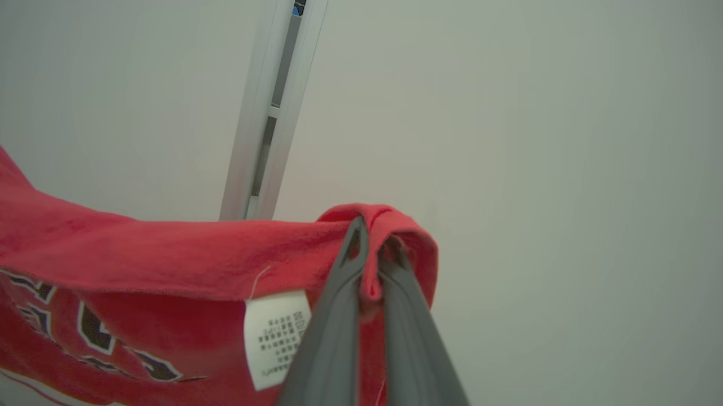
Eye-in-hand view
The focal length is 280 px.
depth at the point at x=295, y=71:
42.4 cm.
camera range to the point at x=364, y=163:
44.3 cm.
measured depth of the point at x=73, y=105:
44.9 cm.
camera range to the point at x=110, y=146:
45.8 cm.
